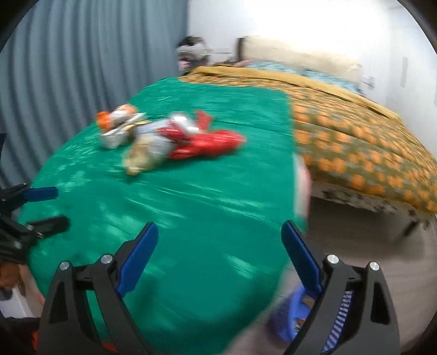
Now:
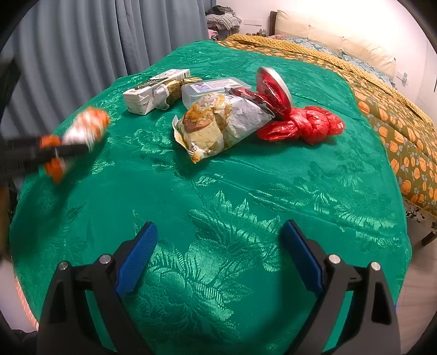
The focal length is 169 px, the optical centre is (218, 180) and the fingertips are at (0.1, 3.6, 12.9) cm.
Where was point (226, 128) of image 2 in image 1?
[150, 154]
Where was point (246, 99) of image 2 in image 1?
[161, 136]
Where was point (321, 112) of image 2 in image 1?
[224, 134]
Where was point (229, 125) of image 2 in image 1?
[150, 153]
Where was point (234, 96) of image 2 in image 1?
[155, 135]
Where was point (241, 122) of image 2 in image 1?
[158, 150]
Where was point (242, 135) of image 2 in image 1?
[161, 158]
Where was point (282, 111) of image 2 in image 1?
[185, 140]
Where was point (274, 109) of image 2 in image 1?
[177, 140]
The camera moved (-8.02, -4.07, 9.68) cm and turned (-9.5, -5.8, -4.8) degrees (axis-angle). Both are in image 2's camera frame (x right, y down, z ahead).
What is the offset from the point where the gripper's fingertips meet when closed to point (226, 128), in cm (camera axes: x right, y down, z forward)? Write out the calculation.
Match in image 1: (150, 154)
Lens distortion: too large to triangulate
Depth by eye ≈ 13.7 cm
Right of the camera ≈ 0.7 cm
Down from the camera ≈ -4.4 cm
From the fingertips = (right, down, depth) - fingertips = (0.7, -4.4, 13.7) - (0.1, 3.6, 12.9) = (0.6, -8.0, 0.8) cm
Between the fingers? no
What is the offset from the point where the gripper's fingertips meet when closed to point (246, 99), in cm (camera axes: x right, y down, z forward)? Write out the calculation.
Match in image 1: (161, 136)
Lens distortion: too large to triangulate
Depth by eye ≈ 13.5 cm
Right of the camera ≈ 2.5 cm
Down from the camera ≈ -7.2 cm
From the fingertips = (right, down, depth) - fingertips = (2.5, -7.2, 13.5) - (0.1, 3.6, 12.9) = (2.4, -10.8, 0.6) cm
Between the fingers? no
